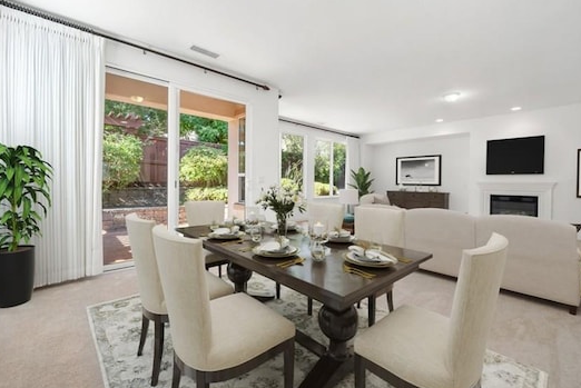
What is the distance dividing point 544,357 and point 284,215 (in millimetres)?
1969

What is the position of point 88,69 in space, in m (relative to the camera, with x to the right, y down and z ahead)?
(-2.20, -1.36, 2.98)

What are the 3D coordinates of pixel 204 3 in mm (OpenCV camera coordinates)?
(-791, -1750, 2503)

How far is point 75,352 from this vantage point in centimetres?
187

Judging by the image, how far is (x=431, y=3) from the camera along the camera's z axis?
2.44 m

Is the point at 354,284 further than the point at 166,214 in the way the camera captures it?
No

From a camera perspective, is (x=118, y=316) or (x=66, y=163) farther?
(x=66, y=163)

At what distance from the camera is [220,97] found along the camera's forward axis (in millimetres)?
4079

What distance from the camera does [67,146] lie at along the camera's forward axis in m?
2.88

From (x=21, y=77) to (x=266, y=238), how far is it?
2858 mm

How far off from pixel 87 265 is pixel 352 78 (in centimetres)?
428

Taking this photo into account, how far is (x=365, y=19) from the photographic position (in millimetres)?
2704

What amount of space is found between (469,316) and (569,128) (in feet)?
22.3

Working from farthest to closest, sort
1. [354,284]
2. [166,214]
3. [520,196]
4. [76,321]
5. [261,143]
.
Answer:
[520,196], [261,143], [166,214], [76,321], [354,284]

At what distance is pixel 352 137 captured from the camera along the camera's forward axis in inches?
338

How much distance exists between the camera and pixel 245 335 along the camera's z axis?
1.26 meters

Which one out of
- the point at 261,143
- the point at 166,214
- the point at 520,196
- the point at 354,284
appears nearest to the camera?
the point at 354,284

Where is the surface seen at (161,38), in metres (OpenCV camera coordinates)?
(-1.48, -1.79, 3.14)

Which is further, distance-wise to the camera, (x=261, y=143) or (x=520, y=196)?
(x=520, y=196)

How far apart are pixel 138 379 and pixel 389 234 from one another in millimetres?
1941

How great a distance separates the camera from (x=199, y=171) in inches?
164

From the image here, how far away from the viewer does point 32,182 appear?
107 inches

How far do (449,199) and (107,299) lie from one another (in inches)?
303
